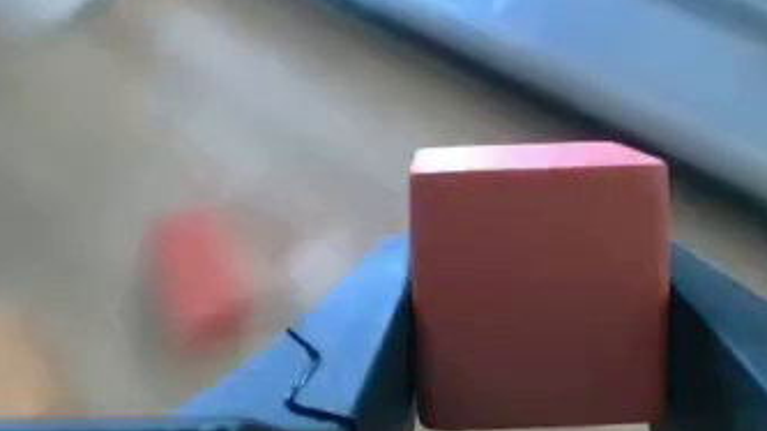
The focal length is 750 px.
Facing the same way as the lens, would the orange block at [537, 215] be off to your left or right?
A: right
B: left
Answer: A: right
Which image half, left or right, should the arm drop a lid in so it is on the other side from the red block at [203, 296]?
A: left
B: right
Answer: B: right
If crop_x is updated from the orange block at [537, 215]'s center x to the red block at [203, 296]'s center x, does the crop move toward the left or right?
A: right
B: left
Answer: B: left
